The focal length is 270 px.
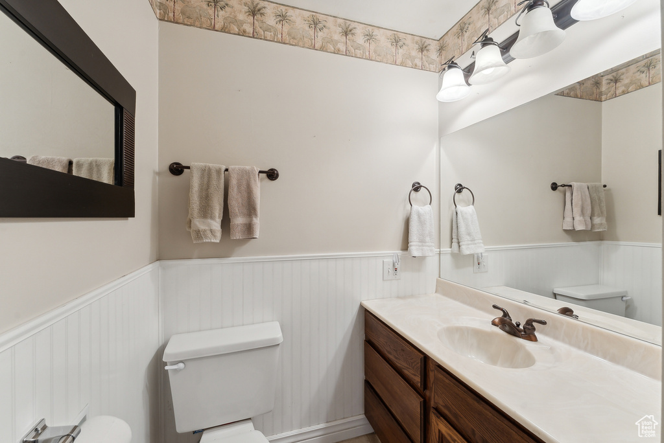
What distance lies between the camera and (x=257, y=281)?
1433 millimetres

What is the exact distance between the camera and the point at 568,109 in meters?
1.12

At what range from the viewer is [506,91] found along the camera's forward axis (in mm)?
1357

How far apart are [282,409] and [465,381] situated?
105 cm

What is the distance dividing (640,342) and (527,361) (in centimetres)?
32

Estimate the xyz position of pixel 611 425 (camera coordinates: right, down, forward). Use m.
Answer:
(0.67, 0.49, 0.65)

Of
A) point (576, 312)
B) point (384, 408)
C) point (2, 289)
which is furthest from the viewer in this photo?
point (384, 408)

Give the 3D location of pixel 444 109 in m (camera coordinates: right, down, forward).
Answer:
(0.71, -0.70, 1.73)

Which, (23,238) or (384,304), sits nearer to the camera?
(23,238)

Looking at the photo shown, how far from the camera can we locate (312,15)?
1514mm

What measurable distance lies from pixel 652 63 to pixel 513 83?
496 mm

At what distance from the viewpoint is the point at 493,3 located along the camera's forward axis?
140 cm

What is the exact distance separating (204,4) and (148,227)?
112 cm

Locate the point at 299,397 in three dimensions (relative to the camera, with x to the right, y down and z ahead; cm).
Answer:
(-18, 97, 150)

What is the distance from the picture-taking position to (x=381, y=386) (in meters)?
1.39

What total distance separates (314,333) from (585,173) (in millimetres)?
1423

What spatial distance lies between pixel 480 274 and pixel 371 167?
86 centimetres

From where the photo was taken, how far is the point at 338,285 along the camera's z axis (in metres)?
1.57

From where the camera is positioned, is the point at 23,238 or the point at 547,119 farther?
the point at 547,119

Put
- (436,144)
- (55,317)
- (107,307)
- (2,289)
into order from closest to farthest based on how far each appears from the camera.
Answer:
(2,289) → (55,317) → (107,307) → (436,144)

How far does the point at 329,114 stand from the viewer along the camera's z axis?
155 centimetres

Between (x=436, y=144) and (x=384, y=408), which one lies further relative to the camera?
(x=436, y=144)

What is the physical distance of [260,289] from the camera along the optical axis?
1.44 meters
